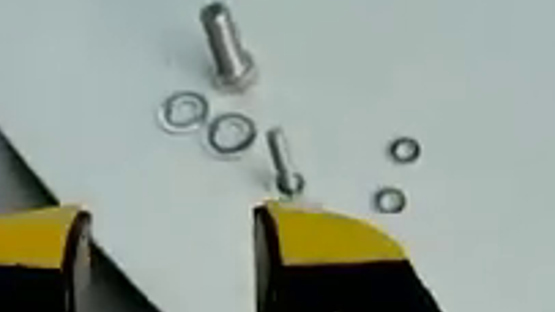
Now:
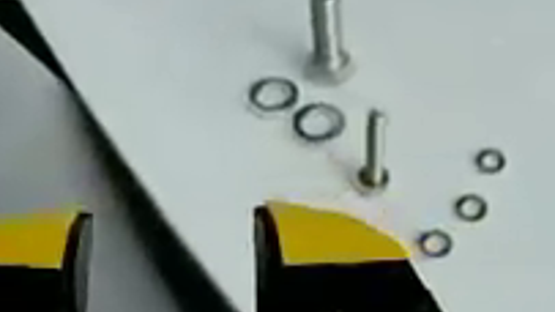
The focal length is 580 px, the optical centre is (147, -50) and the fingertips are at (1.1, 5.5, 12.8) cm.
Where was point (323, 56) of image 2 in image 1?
[225, 67]
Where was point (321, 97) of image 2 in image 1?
[230, 107]
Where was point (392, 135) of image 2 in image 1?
[304, 137]
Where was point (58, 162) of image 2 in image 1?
out of view
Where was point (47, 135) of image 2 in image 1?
out of view
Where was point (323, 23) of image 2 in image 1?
[219, 37]
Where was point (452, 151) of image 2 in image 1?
[365, 145]
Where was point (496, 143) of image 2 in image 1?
[409, 131]
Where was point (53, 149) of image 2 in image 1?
out of view
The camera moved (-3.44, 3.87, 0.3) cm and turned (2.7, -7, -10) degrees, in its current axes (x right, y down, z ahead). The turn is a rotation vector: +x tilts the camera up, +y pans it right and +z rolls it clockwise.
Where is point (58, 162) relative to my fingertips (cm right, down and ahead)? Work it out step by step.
Match in image 1: out of view, so can't triangulate
Depth by eye ≈ 35.4 cm
Right of the camera ≈ -5.7 cm
Down from the camera ≈ 13.7 cm
From the fingertips = (right, down, depth) - fingertips = (-5.7, 13.7, 35.4) - (1.1, 5.5, 12.8) = (-6.8, 8.2, 22.6) cm
Between the fingers? no
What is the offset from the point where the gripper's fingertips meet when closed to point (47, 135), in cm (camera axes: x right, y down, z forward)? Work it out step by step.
Match in image 1: out of view, so can't triangulate
Depth by eye ≈ 37.2 cm
Right of the camera ≈ -6.7 cm
Down from the camera ≈ 12.4 cm
From the fingertips = (right, down, depth) - fingertips = (-6.7, 12.4, 37.2) - (1.1, 5.5, 12.8) = (-7.8, 6.9, 24.4) cm
Between the fingers? no
